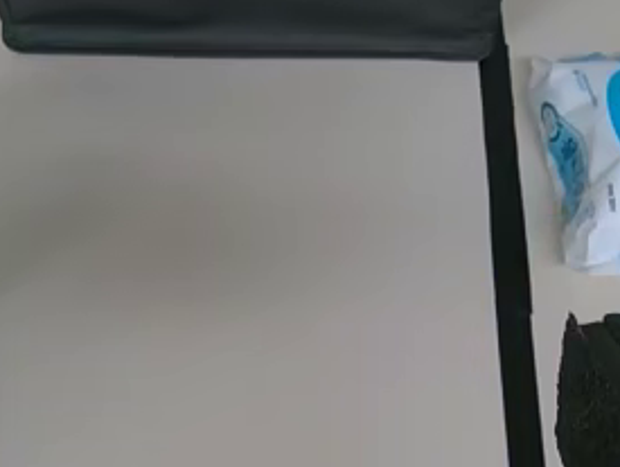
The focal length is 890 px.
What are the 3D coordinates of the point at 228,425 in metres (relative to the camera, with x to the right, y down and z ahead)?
(-0.040, 0.096, 0.437)

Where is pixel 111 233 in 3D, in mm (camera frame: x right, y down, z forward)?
(-109, 0, 489)

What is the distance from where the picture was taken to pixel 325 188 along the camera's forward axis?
503mm

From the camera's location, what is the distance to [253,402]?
0.443m

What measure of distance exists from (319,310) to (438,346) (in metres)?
0.065

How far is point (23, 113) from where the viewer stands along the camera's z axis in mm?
527

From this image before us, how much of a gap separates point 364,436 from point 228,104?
0.214m

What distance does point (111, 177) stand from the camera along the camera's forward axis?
50.7 cm

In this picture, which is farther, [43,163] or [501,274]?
[43,163]

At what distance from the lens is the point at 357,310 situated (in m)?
0.467

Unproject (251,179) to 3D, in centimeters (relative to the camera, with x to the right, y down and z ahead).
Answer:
(-3.3, -3.0, 50.6)

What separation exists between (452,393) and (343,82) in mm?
202

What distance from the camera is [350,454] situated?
1.411 feet

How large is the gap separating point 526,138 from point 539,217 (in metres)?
0.053

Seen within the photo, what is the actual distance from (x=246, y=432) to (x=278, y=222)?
120mm

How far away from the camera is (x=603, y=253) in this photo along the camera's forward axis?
44.5 cm

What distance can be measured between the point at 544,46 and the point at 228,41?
194 millimetres

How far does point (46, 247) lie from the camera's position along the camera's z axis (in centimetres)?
48.5

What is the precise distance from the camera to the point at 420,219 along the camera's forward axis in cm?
49.3

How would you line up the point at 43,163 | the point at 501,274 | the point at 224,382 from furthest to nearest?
the point at 43,163 > the point at 501,274 > the point at 224,382

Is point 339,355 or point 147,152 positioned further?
point 147,152

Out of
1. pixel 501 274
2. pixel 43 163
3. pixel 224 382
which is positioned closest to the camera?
pixel 224 382
